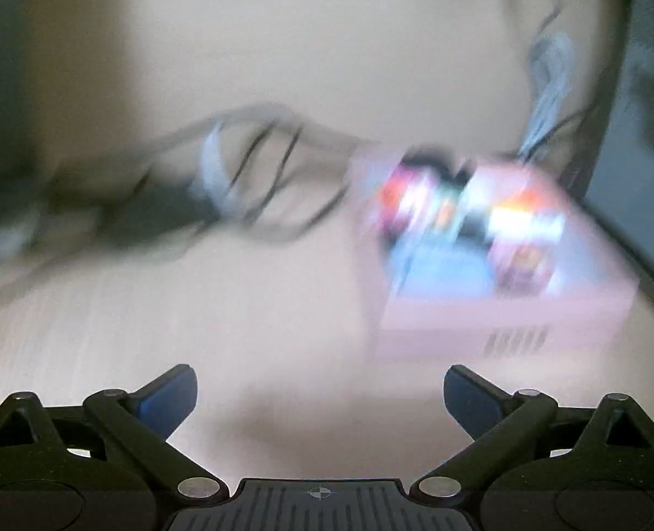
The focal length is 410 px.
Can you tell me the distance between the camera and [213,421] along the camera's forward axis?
21.7 cm

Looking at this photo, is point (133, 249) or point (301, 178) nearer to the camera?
point (133, 249)

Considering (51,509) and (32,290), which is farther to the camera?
(32,290)

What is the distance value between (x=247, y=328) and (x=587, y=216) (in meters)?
0.38

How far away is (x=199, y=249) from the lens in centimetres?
34.6

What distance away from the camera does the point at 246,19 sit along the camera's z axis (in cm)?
32.1

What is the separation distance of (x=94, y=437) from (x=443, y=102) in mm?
433

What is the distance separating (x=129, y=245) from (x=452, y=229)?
0.916 feet

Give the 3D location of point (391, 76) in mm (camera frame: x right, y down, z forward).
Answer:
(66, -192, 380)

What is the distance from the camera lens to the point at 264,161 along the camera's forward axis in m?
0.41

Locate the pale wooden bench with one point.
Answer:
[262, 50]

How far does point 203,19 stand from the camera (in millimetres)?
311

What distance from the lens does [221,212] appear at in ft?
1.25

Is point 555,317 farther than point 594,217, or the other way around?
point 594,217

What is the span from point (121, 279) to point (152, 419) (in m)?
0.25

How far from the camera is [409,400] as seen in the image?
237mm

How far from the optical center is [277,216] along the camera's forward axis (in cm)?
39.4

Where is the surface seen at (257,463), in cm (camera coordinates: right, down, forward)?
(-3.7, 10.7, 19.9)

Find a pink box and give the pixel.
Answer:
(509, 330)
